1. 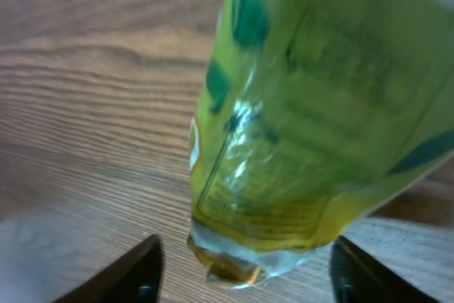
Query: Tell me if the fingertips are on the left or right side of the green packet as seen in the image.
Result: left
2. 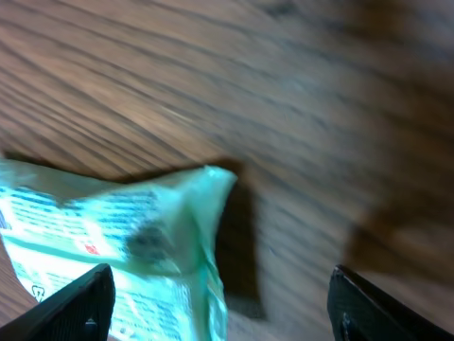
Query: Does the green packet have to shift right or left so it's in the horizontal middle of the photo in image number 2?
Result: right
